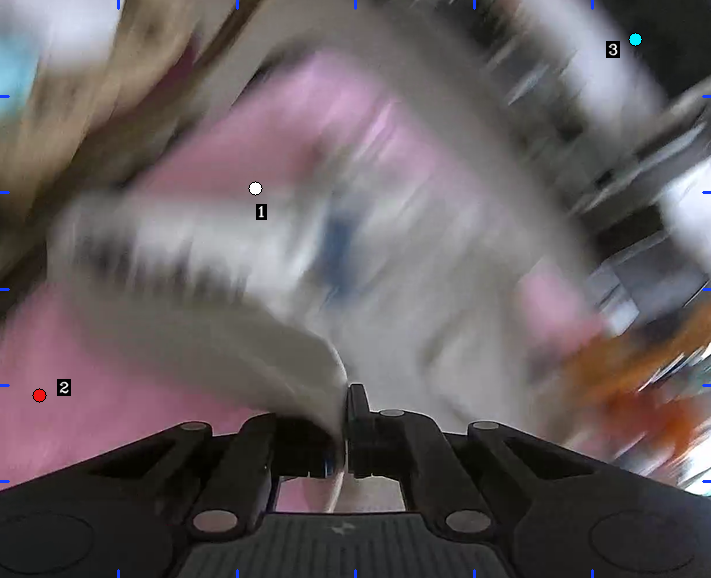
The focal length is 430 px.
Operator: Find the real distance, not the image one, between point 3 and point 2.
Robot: Approx. 255.8 centimetres
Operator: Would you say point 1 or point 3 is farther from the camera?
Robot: Point 3
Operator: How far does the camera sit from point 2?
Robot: Approx. 18.3 centimetres
